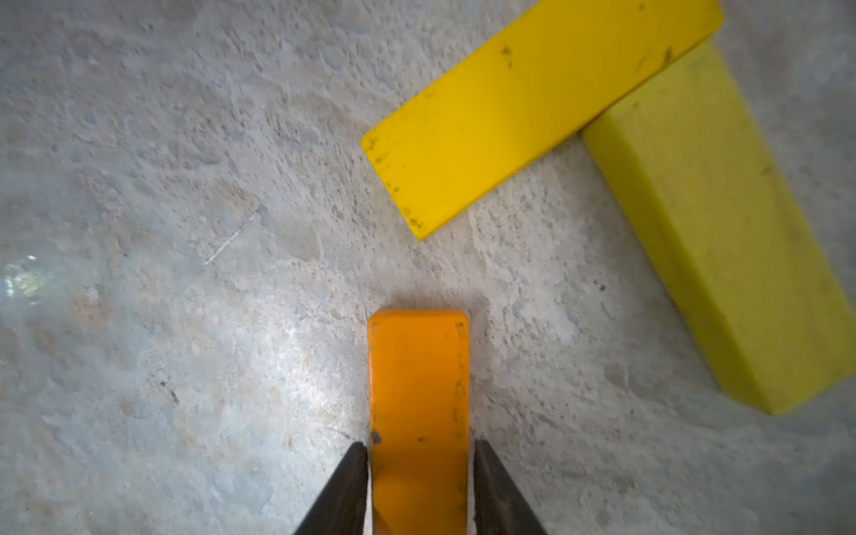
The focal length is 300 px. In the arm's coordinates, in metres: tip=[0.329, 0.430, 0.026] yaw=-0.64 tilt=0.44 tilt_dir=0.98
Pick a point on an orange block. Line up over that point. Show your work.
Orange block: pixel (417, 371)
Spot straight below the gripper: (416, 454)
Gap right in the picture ≈ -0.001 m
Gap up in the picture ≈ 0.029 m
Picture right, in the arm's axes = (cos(yaw), sin(yaw)) = (cos(-0.64), sin(-0.64)) = (0.802, -0.597)
Picture up, in the arm's axes = (-sin(yaw), cos(yaw)) = (0.597, 0.802)
Move = gap right × picture right + gap up × picture up = -0.001 × (0.802, -0.597) + 0.029 × (0.597, 0.802) = (0.017, 0.024) m
New position = tip + move = (0.329, 0.430) + (0.017, 0.024) = (0.346, 0.454) m
Length of the move = √(0.017² + 0.024²) = 0.029 m
Lined up to begin with (within 0.02 m)? 0.029 ≥ 0.02, so no
